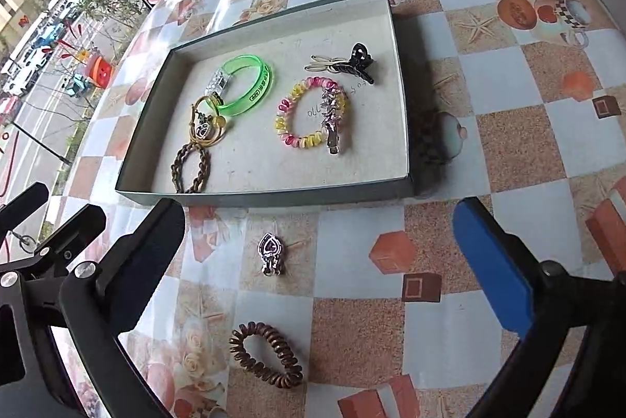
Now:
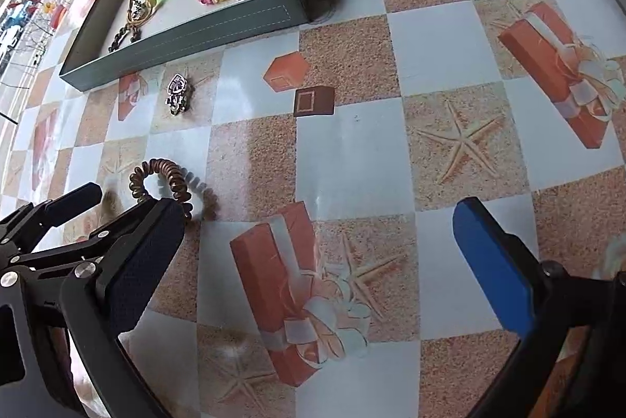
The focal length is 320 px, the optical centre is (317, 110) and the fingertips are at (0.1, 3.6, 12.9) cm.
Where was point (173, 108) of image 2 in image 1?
[266, 270]
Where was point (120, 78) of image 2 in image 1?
[190, 208]
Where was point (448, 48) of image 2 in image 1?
[544, 237]
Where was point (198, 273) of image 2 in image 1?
out of view
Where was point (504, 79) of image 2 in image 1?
[585, 264]
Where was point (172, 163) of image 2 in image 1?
[274, 330]
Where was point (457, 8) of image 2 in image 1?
[555, 188]
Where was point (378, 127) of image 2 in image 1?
[481, 316]
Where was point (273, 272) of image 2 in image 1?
out of view
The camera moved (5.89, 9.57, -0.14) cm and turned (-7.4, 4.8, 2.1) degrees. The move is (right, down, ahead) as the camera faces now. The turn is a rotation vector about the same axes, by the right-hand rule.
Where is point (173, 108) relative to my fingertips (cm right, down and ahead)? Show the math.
Match in image 1: (266, 270)
Lens distortion: too large to triangulate
Estimated depth ≈ 22.8 cm
Right of the camera ≈ -11.1 cm
Down from the camera ≈ -0.2 cm
From the fingertips = (right, down, depth) - fingertips = (-11.1, -0.2, 22.8) - (0.1, 3.6, 12.9) = (-11.2, -3.8, 9.9) cm
Between the fingers? no
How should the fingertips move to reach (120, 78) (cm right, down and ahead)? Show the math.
Match in image 1: (190, 208)
Lens distortion: too large to triangulate
Estimated depth ≈ 28.2 cm
Right of the camera ≈ -20.3 cm
Down from the camera ≈ -3.3 cm
From the fingertips = (right, down, depth) - fingertips = (-20.3, -3.3, 28.2) - (0.1, 3.6, 12.9) = (-20.4, -6.9, 15.3) cm
Between the fingers? no
